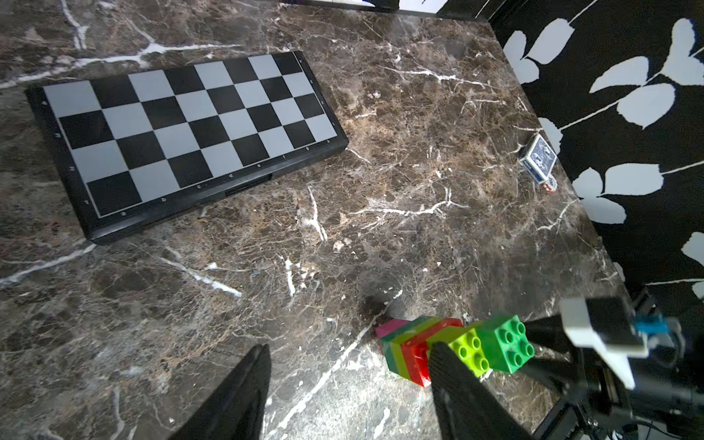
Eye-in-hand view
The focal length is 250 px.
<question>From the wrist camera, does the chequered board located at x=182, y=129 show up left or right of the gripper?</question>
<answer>Left for the chequered board located at x=182, y=129.</answer>
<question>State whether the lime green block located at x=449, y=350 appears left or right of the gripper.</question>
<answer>Right, I think.</answer>
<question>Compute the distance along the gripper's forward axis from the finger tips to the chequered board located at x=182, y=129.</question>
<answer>Approximately 20.3 centimetres.</answer>
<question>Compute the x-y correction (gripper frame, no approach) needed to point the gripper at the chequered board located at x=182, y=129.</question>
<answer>You'd move 16.9 centimetres to the left and 4.5 centimetres up.</answer>
